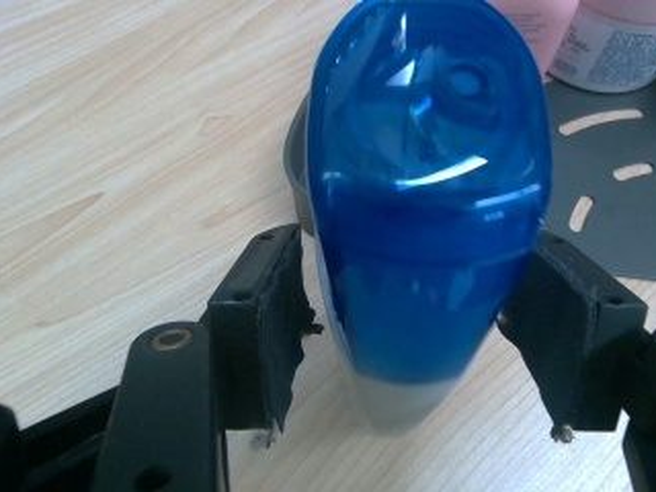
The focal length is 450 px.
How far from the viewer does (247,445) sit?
19.4 centimetres

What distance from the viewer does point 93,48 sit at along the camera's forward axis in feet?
1.013

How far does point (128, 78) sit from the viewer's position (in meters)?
0.294

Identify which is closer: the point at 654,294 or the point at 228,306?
the point at 228,306

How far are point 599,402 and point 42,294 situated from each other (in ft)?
0.808

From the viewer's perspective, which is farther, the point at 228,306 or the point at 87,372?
the point at 87,372

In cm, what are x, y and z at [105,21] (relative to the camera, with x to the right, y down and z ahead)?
(-15.3, -15.5, 32.0)

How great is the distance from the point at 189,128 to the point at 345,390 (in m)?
0.178

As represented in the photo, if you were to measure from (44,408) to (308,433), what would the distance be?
0.389ft

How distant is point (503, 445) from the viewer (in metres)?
0.185

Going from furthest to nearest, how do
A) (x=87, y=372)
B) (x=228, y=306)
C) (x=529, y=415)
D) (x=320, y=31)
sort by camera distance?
(x=320, y=31) → (x=87, y=372) → (x=529, y=415) → (x=228, y=306)

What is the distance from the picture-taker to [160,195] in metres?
0.253

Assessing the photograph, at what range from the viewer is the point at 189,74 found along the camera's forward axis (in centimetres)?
29.2

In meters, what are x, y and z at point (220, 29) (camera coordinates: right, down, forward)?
(-0.073, -0.148, 0.309)

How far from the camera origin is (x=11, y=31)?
320 mm

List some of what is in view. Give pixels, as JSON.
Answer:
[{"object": "blue-capped bottle", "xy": [421, 206]}]

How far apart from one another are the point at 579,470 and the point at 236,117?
25.4 centimetres

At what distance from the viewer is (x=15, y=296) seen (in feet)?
0.763
